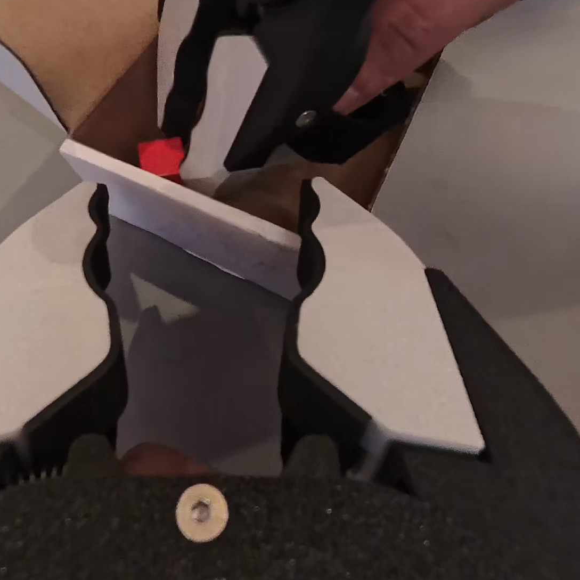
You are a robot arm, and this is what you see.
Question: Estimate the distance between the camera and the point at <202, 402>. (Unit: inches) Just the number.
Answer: 6.4

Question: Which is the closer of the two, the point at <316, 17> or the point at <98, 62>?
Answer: point at <316, 17>

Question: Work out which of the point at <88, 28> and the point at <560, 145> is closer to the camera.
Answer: point at <88, 28>

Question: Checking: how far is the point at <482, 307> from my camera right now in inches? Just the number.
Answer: 7.1

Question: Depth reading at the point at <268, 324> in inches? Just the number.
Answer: 6.8

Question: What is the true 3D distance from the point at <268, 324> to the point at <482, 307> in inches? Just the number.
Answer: 3.1

